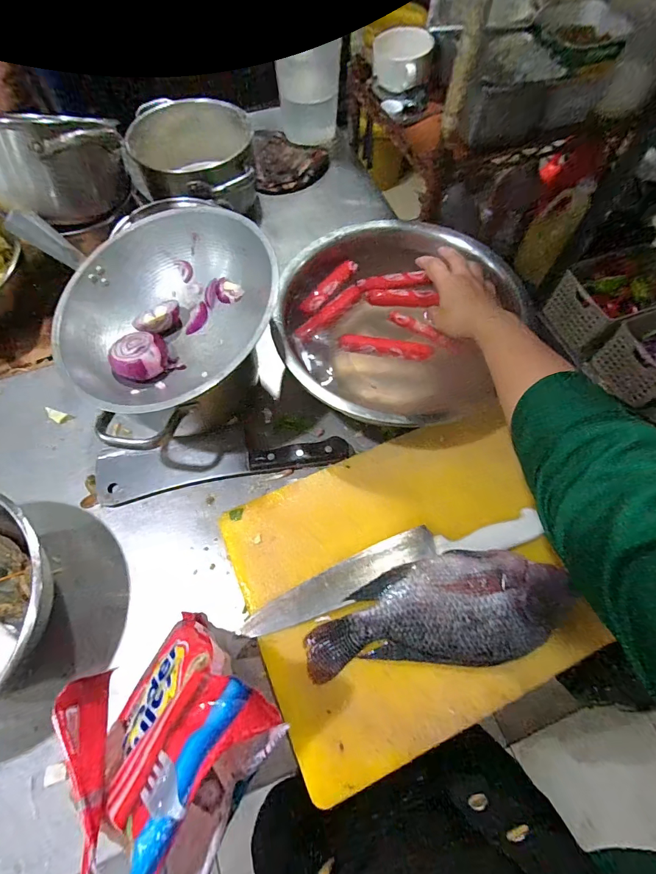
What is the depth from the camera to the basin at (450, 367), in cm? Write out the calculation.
Edges: (272, 320), (532, 320)
Actual span across the line of sight ≈ 34.7 cm
Span in pixels = 532 − 272 = 260 px
Focal length ≈ 390 px
Depth = focal length × actual span ÷ span in pixels = 390 × 34.7 ÷ 260 = 52.1 cm
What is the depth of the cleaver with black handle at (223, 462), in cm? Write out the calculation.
Edges: (94, 487), (344, 438)
Actual span across the line of sight ≈ 33.6 cm
Span in pixels = √((344 − 94)² + (487 − 438)²) = 255 px
Depth = focal length × actual span ÷ span in pixels = 390 × 33.6 ÷ 255 = 51.4 cm
